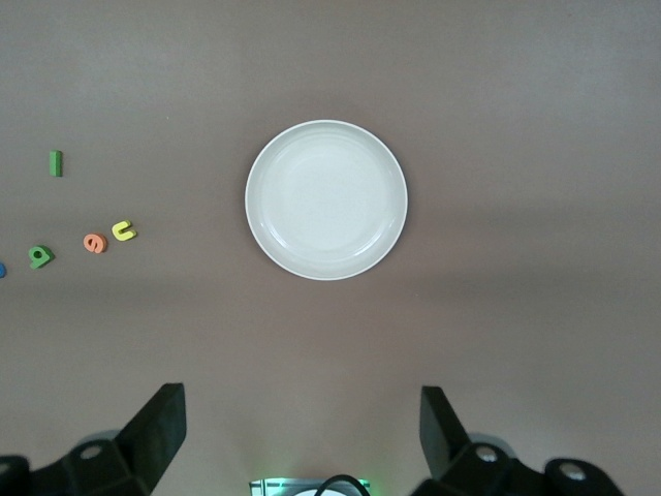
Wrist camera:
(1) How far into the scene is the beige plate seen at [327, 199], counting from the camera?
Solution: around 50.8 cm
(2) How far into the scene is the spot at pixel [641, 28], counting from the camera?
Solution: around 45.2 cm
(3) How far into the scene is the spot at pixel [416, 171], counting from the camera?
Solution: around 50.0 cm
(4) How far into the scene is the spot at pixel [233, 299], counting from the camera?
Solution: around 55.6 cm
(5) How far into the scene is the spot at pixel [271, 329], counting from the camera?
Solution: around 56.9 cm
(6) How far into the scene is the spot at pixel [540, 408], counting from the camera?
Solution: around 60.9 cm
